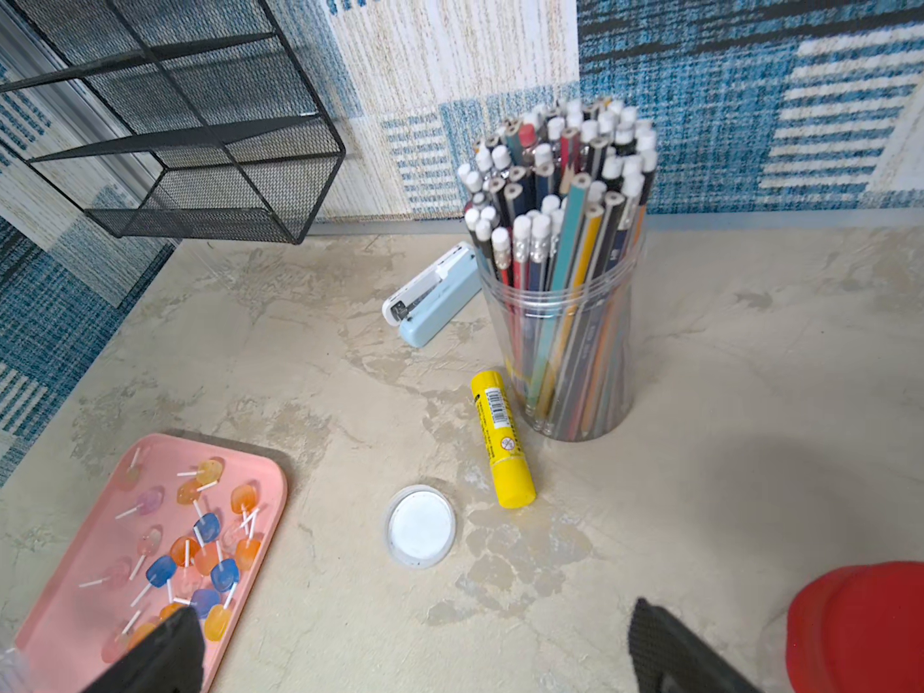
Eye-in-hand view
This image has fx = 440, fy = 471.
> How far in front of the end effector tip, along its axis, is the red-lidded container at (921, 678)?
~26 millimeters
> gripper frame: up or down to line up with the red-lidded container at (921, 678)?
down
